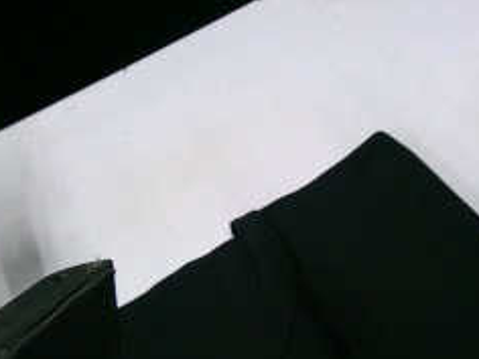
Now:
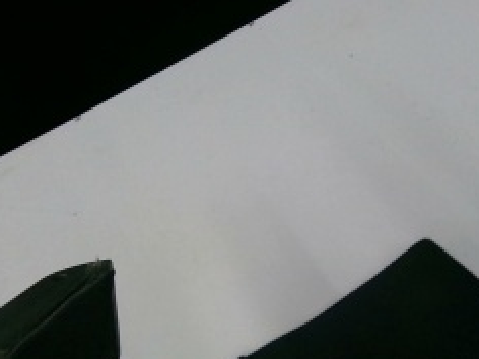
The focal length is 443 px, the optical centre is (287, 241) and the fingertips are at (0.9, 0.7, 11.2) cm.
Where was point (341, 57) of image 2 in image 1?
[329, 21]
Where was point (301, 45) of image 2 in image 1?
[299, 13]
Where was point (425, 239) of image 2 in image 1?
[381, 131]
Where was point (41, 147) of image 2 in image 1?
[96, 90]
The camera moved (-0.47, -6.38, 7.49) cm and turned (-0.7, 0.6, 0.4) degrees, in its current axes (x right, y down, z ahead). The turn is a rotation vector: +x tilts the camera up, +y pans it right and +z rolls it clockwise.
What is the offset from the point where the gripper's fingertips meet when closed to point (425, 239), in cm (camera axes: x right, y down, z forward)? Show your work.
Match in image 1: (381, 131)
Lens distortion: small
Corrected for the turn = (381, 131) rotated by (0.7, -0.6, -0.4) degrees = (376, 125)
Shift in y = 125 - 239 = -114 px
Pixels from centre = 125 - 241 = -116 px
Depth = (focal length × move down - pixels from centre × move ahead) / shift = (443 × (-6.38) - (-116) × 7.49) / (-114) = (-2826.34 - (-868.84)) / (-114) = -1957.5 / (-114) = 17.2 cm
Right of the camera = (x - centre x) × depth / focal length = (425 - 287) × 17.2 / 443 = 5.4 cm
Down from the camera = (y - centre y) × depth / focal length = (239 - 241) × 17.2 / 443 = -0.1 cm
Offset = (right, down, depth) - fingertips = (5.4, -0.1, 17.2) - (0.9, 0.7, 11.2) = (4.5, -0.8, 6.0) cm
Between the fingers? no
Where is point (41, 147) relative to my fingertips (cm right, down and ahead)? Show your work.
Match in image 1: (96, 90)
Lens distortion: small
Corrected for the turn = (96, 90) rotated by (0.7, -0.6, -0.4) degrees = (89, 85)
Shift in y = 85 - 147 = -62 px
Pixels from centre = 85 - 241 = -156 px
Depth = (focal length × move down - pixels from centre × move ahead) / shift = (443 × (-6.38) - (-156) × 7.49) / (-62) = (-2826.34 - (-1168.44)) / (-62) = -1657.9 / (-62) = 26.7 cm
Right of the camera ≈ -14.9 cm
Down from the camera ≈ -5.8 cm
Offset = (right, down, depth) - fingertips = (-14.9, -5.8, 26.7) - (0.9, 0.7, 11.2) = (-15.8, -6.5, 15.5) cm
Between the fingers? no
